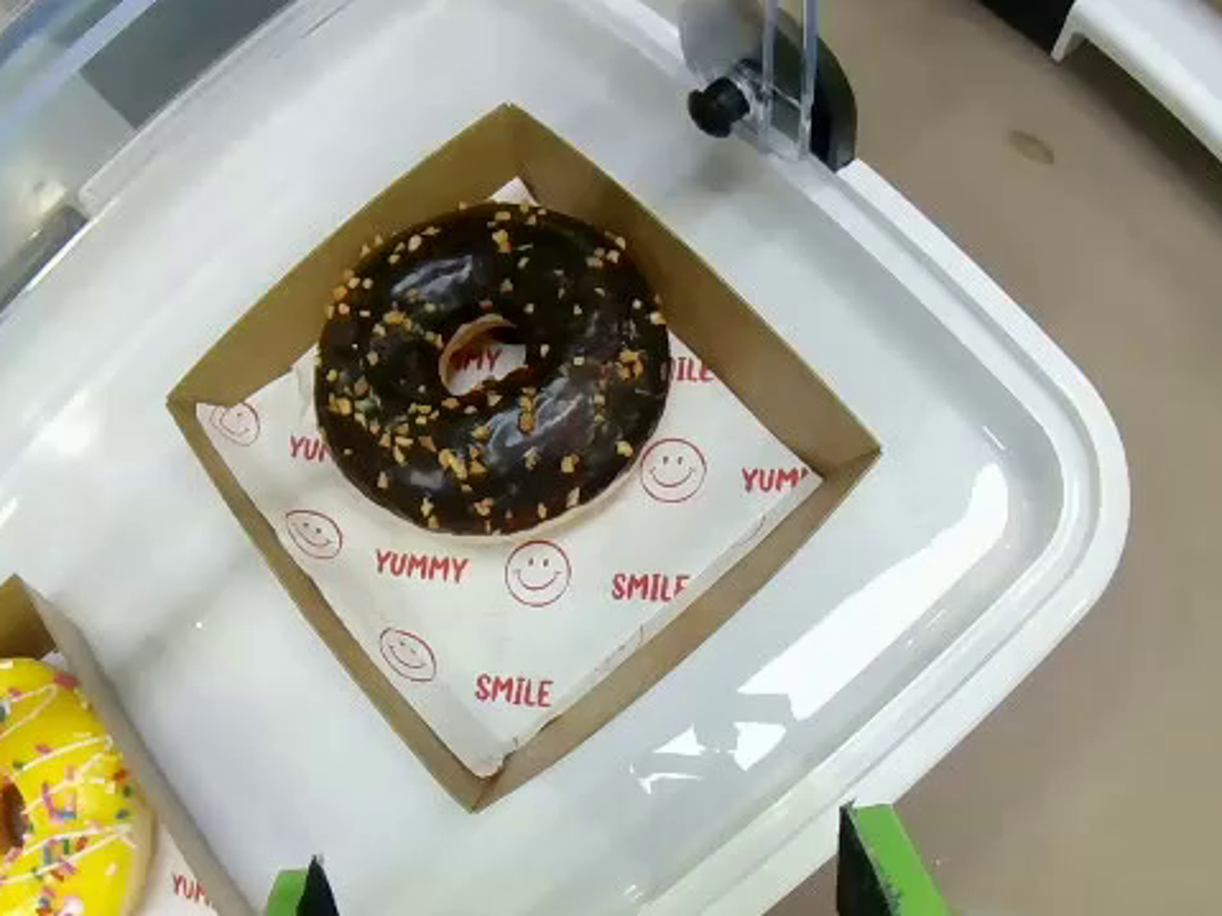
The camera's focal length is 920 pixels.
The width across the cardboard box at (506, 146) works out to 133 millimetres.
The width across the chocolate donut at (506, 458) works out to 89 millimetres.
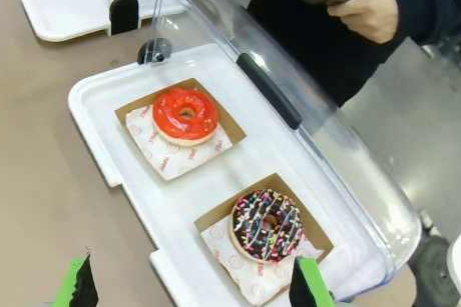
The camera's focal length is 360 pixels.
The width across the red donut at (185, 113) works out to 91 millimetres.
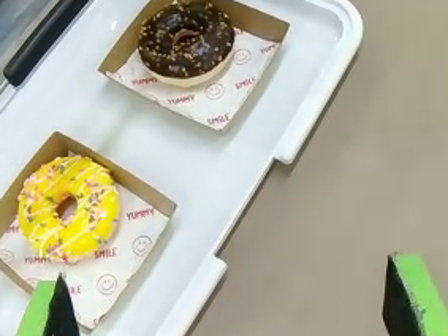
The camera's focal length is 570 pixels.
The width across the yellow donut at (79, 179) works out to 92 millimetres.
